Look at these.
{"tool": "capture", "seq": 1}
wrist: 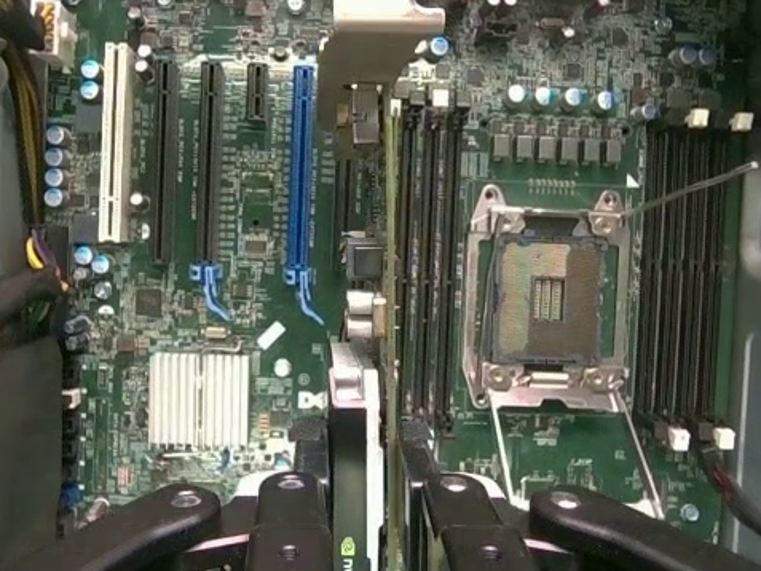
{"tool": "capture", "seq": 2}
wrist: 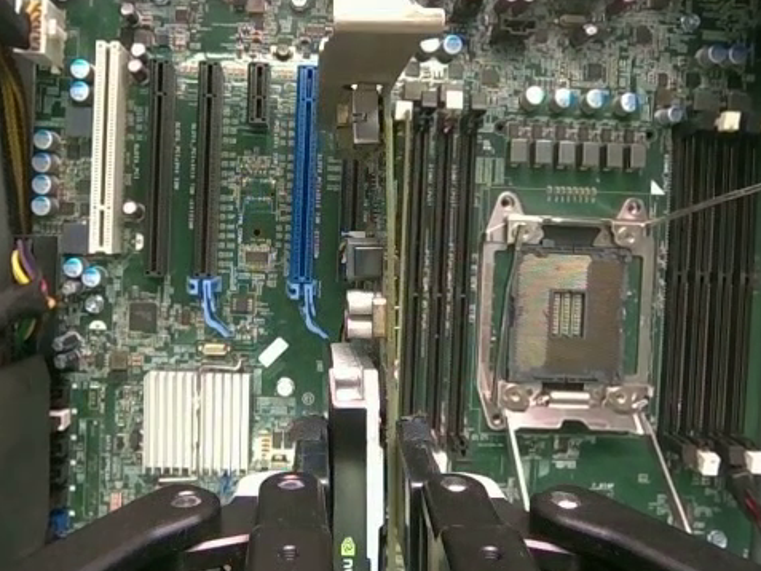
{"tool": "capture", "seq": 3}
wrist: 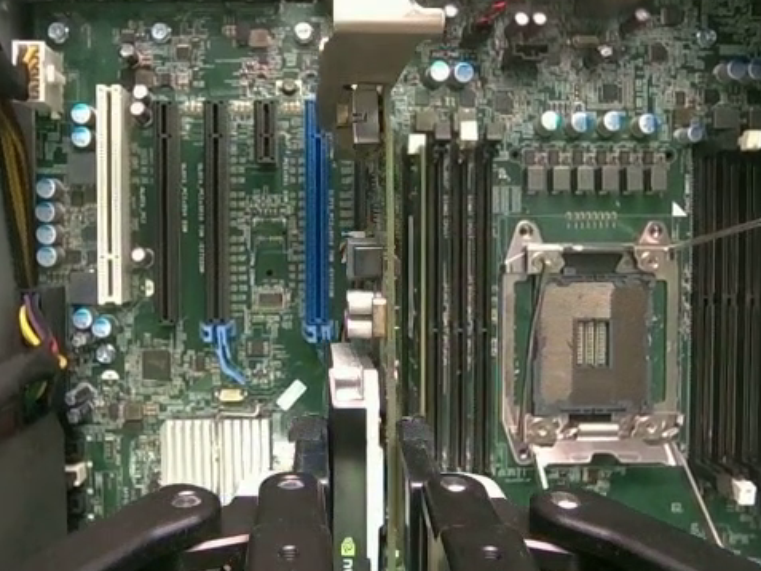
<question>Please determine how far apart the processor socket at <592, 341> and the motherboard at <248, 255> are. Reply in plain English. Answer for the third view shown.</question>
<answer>The estimated distance from the motherboard at <248, 255> to the processor socket at <592, 341> is 5.9 inches.</answer>
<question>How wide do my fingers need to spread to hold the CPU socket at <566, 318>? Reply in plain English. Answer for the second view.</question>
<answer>The true width of the CPU socket at <566, 318> is 3.0 inches.</answer>
